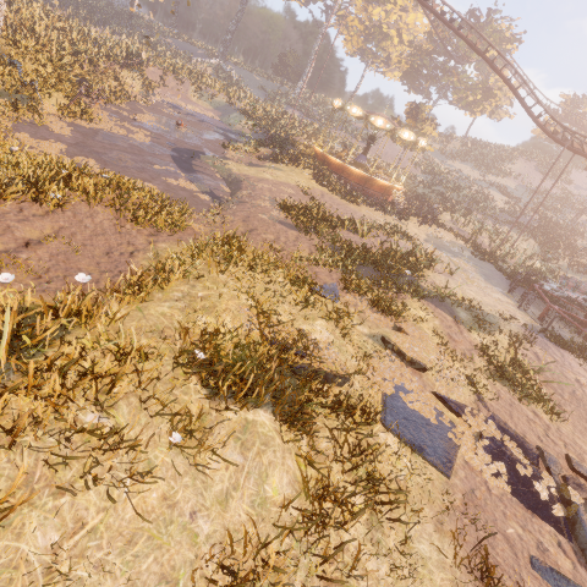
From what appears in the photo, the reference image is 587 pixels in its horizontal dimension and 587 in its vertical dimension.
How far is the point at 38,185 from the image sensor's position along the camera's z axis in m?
8.13

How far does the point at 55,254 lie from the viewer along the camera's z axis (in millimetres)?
7018

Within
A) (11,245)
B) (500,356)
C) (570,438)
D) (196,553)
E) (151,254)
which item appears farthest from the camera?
(500,356)

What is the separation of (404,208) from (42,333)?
26.7 meters

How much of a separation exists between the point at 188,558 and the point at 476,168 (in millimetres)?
64617

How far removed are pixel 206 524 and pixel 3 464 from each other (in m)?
2.02

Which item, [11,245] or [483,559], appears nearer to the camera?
[483,559]

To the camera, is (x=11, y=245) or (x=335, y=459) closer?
(x=335, y=459)

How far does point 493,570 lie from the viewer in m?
5.01

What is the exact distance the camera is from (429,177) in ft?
150

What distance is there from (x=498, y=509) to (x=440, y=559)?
1.79 meters

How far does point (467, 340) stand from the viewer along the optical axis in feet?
37.9

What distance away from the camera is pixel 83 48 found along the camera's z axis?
24681 mm

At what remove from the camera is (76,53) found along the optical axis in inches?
985

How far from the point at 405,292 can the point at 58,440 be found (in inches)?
399

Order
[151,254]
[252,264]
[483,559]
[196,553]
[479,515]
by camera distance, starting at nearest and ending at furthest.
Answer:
[196,553] < [483,559] < [479,515] < [151,254] < [252,264]

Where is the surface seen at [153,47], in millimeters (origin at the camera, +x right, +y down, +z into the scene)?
(-18265, -32339, 48891)

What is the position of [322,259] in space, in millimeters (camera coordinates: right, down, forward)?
(915, -1082, 12046)

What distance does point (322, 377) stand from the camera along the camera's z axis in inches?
274

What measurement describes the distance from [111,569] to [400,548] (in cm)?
333

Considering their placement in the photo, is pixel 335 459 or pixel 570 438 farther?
pixel 570 438

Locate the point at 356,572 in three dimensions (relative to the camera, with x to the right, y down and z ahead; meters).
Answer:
(0.72, 3.11, 4.72)

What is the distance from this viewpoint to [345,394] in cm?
739
